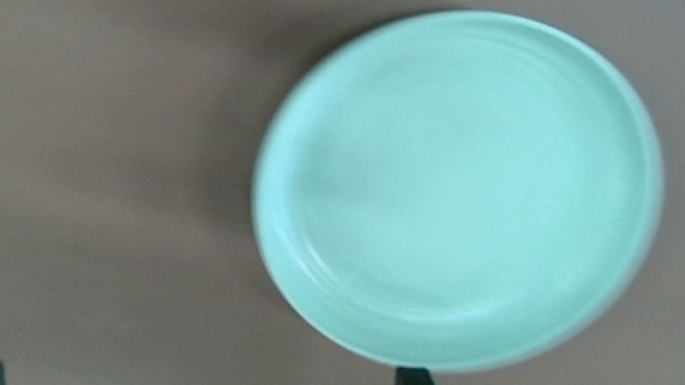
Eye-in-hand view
width of the blue plate (millimeters) = 198
the blue plate depth (from camera) (millimeters) = 346
